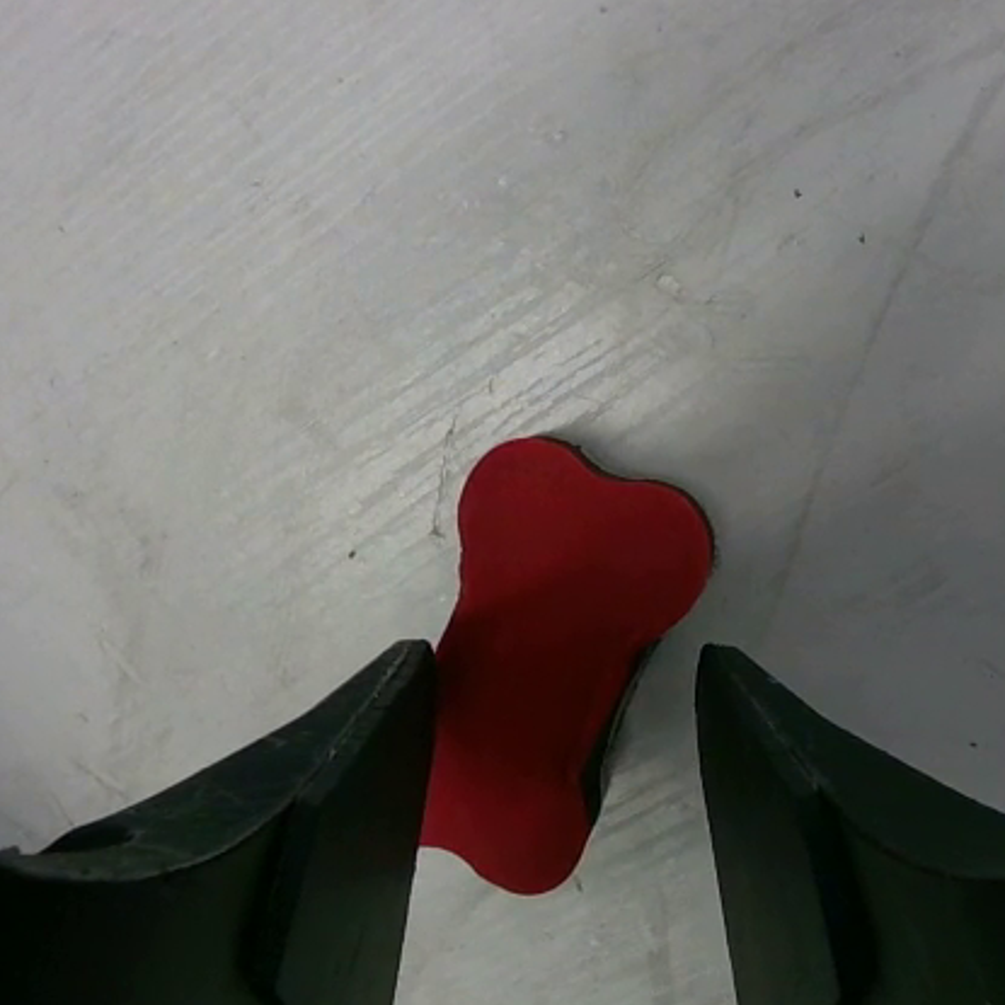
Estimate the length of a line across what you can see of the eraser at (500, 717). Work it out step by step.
Real size ≈ 6.7 cm
Endpoints: (440, 849), (612, 475)
Size in the image = sqrt((612 - 440)^2 + (849 - 475)^2) = 412 px
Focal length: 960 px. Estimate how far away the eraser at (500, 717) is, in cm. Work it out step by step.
Depth = focal length * real size / size in the image = 960 * 6.7 / 412 = 15.6 cm
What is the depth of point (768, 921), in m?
0.095
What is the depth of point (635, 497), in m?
0.146
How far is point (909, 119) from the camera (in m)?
0.141
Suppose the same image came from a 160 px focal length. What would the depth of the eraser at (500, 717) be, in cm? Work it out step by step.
Depth = focal length * real size / size in the image = 160 * 6.7 / 412 = 2.6 cm
